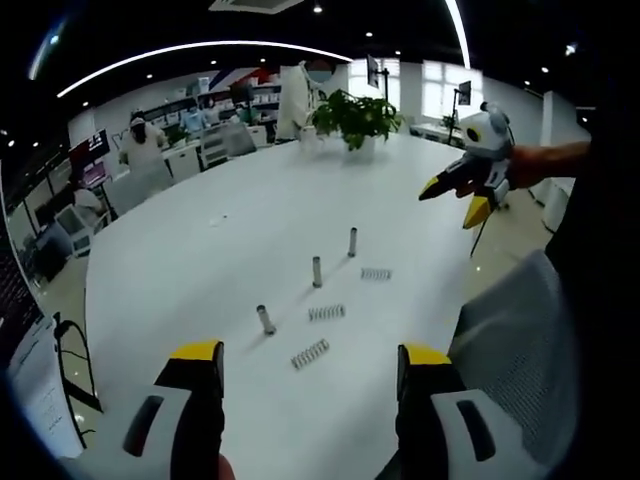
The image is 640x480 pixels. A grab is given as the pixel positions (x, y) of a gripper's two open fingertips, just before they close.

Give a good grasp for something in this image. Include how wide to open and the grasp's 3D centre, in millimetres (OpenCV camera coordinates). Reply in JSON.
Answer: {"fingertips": [[246, 325], [287, 316]], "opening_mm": 57, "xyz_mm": [-64, 95, 263]}

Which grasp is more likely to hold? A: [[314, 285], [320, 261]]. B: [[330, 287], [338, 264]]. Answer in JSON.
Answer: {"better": "A", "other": "misses"}

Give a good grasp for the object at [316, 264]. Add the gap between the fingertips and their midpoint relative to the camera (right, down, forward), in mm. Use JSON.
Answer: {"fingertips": [[299, 277], [334, 268]], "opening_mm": 56, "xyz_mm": [4, 37, 328]}

